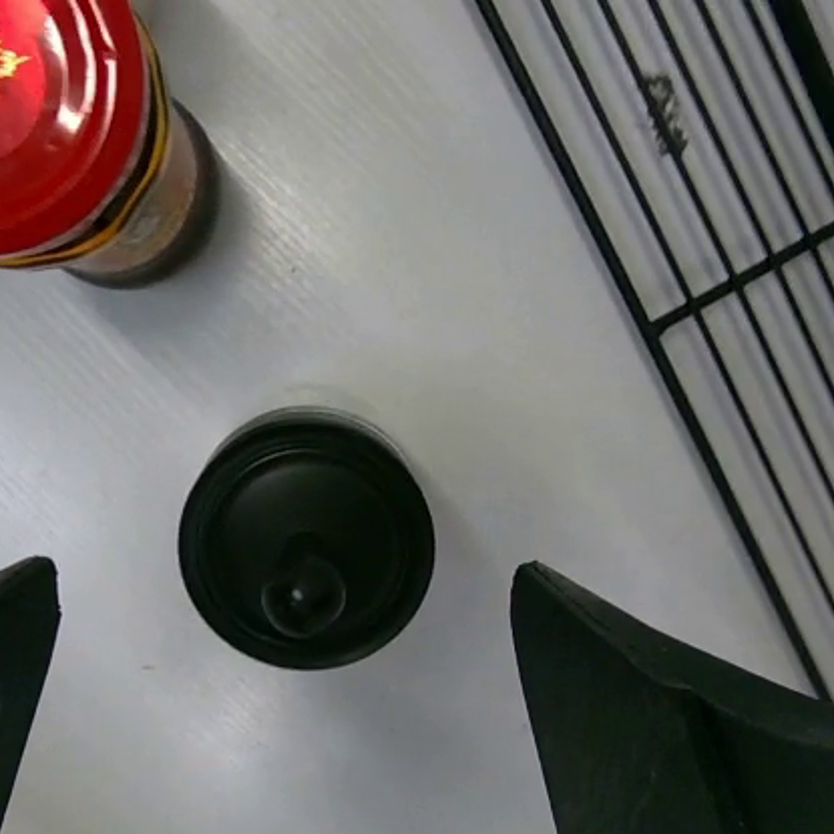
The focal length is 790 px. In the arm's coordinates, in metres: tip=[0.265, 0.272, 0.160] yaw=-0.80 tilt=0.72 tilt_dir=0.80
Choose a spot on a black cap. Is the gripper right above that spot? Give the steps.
Black cap: at (282, 511)
Spot straight below the gripper: (280, 576)
Offset right in the picture: about -0.002 m
Offset up in the picture: about 0.006 m
Picture right, in the arm's axes = (cos(yaw), sin(yaw)) = (cos(-0.80), sin(-0.80)) = (0.697, -0.717)
Picture up, in the arm's axes = (-sin(yaw), cos(yaw)) = (0.717, 0.697)
Move = offset right * picture right + offset up * picture up = -0.002 * (0.697, -0.717) + 0.006 * (0.717, 0.697) = (0.003, 0.006) m
Goal = tip + move = (0.265, 0.272) + (0.003, 0.006) = (0.268, 0.278) m
Length of the move = sqrt(0.003^2 + 0.006^2) = 0.007 m
Lined up (within 0.02 m)? 0.007 < 0.02, so yes
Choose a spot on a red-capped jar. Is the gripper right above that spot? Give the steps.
Red-capped jar: at (9, 131)
Spot straight below the gripper: (280, 576)
Offset right in the picture: about -0.051 m
Offset up in the picture: about 0.083 m
Picture right, in the arm's axes = (cos(yaw), sin(yaw)) = (cos(-0.80), sin(-0.80)) = (0.697, -0.717)
Picture up, in the arm's axes = (-sin(yaw), cos(yaw)) = (0.717, 0.697)
Move = offset right * picture right + offset up * picture up = -0.051 * (0.697, -0.717) + 0.083 * (0.717, 0.697) = (0.024, 0.094) m
Goal = tip + move = (0.265, 0.272) + (0.024, 0.094) = (0.289, 0.366) m
Length of the move = sqrt(0.024^2 + 0.094^2) = 0.097 m
Lined up (within 0.02 m)? 0.097 >= 0.02, so no
